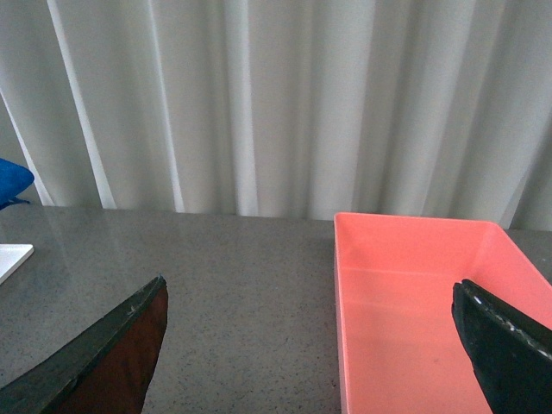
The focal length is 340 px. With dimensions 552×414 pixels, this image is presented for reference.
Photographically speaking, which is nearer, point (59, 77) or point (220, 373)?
point (220, 373)

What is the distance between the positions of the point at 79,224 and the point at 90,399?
734 mm

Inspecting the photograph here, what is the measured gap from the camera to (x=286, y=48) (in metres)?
0.584

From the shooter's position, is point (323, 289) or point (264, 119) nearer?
point (323, 289)

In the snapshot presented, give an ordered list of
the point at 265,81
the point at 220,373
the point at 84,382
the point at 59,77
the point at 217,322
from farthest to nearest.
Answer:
the point at 59,77 → the point at 265,81 → the point at 217,322 → the point at 220,373 → the point at 84,382

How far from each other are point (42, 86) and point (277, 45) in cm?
46.8

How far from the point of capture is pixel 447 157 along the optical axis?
63.4 cm

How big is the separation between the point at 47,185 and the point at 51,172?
33 mm

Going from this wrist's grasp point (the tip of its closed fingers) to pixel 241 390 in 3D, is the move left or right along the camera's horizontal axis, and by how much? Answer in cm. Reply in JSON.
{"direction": "left", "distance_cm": 4.8}

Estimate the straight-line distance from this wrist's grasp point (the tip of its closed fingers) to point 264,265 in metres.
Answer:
0.500

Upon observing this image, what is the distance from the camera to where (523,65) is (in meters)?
0.546

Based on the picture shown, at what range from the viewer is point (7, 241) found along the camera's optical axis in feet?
2.127

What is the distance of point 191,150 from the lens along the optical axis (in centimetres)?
68.7

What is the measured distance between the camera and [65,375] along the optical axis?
6.4 centimetres

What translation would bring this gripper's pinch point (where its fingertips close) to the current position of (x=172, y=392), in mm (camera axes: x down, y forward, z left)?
(184, 287, 125)

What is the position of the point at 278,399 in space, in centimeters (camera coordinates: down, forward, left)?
(21.1, 38.2, -0.2)

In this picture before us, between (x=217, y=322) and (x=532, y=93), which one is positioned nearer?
(x=217, y=322)

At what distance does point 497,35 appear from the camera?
0.541 m

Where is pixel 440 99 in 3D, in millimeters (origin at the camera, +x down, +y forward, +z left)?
(-185, 565, -271)

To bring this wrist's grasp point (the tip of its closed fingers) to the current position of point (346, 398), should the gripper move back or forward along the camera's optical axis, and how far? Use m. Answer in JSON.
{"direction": "forward", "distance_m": 0.179}

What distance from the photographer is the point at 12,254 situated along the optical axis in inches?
23.66

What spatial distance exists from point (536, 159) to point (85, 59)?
81.8cm

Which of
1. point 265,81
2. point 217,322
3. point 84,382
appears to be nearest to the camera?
point 84,382

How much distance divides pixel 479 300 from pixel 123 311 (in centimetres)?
8.8

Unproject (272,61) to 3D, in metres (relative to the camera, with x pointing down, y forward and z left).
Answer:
(-0.256, 0.586, 0.007)

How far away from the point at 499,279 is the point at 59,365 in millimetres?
546

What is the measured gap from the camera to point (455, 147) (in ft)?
2.087
